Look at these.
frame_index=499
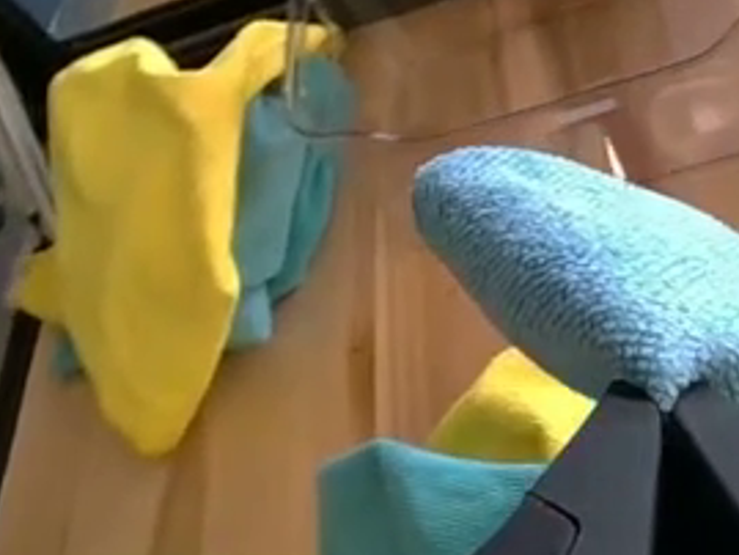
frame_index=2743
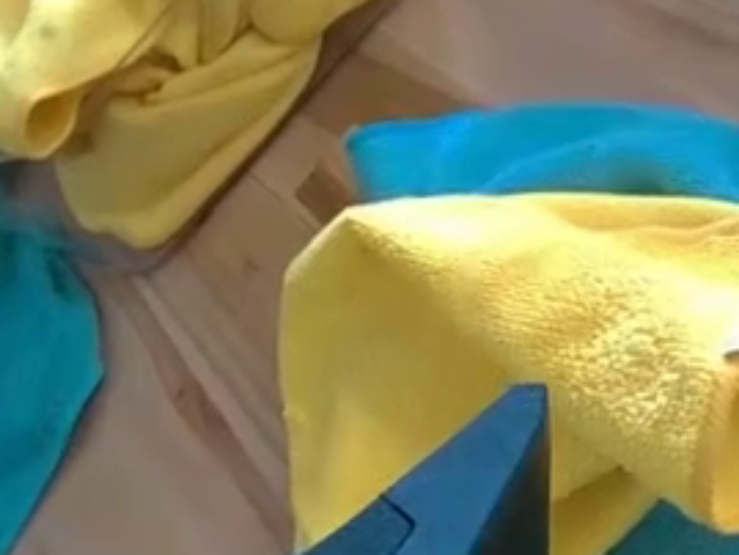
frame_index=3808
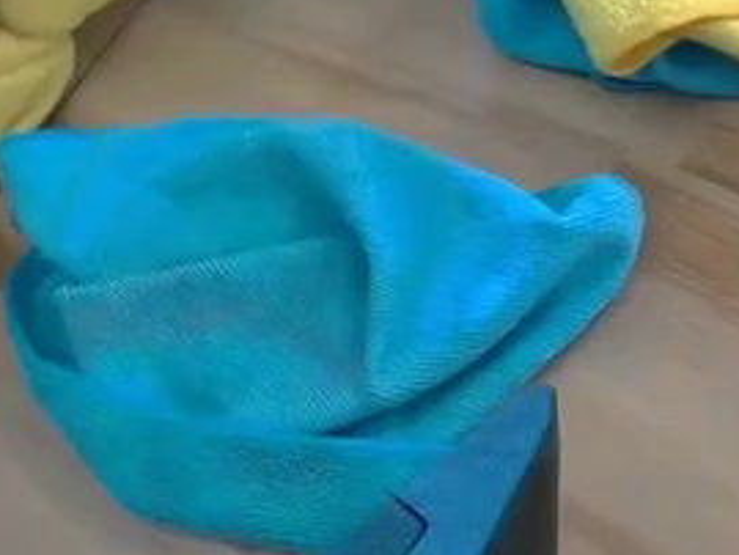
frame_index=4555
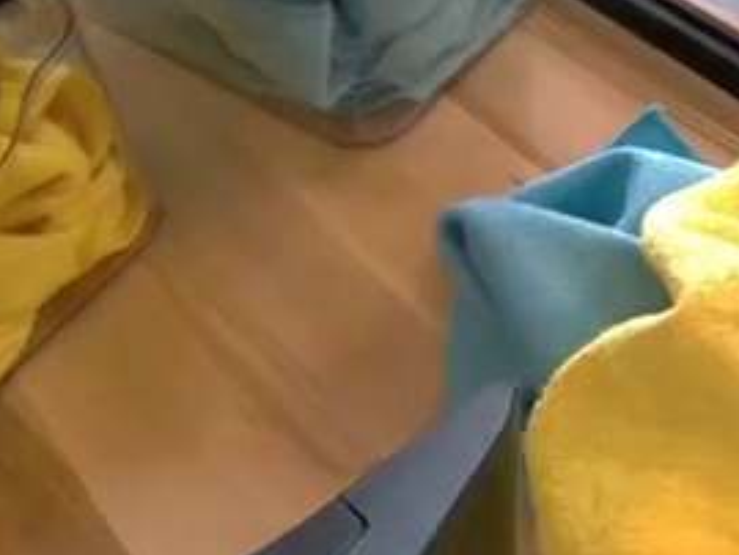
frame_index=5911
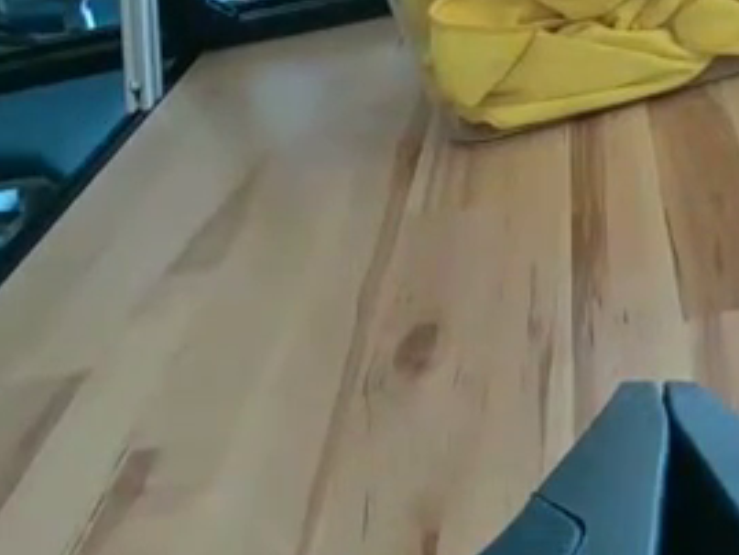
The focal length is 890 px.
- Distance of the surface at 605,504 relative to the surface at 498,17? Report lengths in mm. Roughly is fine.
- 431 millimeters
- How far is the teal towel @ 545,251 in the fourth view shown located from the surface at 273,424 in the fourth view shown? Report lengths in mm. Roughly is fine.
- 129 millimeters
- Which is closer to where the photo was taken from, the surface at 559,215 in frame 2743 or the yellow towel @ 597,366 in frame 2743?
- the yellow towel @ 597,366 in frame 2743
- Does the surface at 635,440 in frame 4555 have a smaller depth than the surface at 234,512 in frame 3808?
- yes
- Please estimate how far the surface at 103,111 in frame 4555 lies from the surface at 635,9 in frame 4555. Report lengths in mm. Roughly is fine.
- 252 millimeters
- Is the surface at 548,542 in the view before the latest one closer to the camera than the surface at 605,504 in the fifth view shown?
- no
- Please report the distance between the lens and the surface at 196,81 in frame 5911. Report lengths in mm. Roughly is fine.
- 753 millimeters
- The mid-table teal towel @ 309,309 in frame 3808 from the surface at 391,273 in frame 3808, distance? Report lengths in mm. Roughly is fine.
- 35 millimeters
